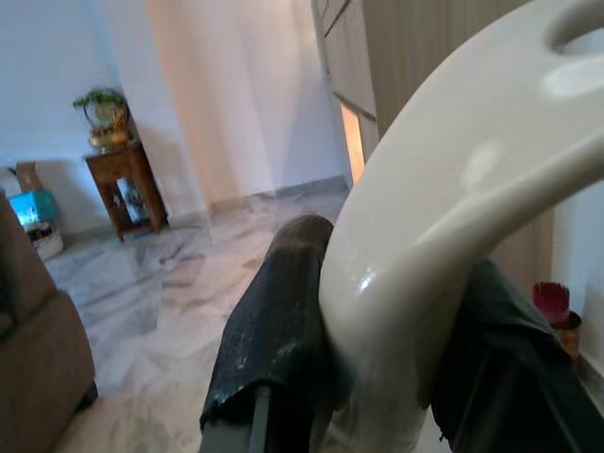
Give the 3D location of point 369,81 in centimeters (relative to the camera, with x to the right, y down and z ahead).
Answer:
(16.9, -35.3, 96.6)

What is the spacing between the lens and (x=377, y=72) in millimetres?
921

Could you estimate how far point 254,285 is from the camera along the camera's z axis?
0.066 meters

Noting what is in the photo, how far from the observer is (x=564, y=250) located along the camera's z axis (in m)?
1.019

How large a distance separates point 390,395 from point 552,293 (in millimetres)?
1092

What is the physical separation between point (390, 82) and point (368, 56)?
8.1cm

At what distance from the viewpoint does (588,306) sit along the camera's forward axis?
3.144 feet

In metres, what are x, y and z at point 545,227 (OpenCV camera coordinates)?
(0.675, 0.019, 1.059)

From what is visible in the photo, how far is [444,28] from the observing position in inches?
34.65

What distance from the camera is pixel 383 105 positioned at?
94.5 centimetres

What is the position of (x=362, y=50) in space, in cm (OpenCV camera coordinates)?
(15.5, -43.9, 98.3)

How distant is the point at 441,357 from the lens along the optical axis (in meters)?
0.064

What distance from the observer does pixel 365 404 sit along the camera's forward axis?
0.215ft

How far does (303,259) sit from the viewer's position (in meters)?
0.066
